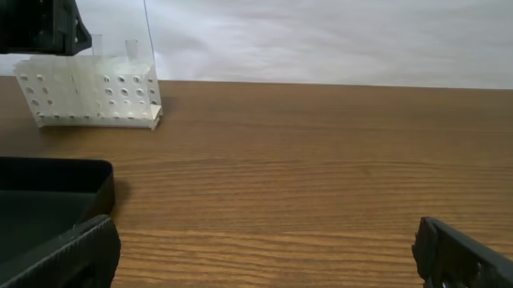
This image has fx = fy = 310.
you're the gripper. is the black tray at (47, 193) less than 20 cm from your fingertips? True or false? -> False.
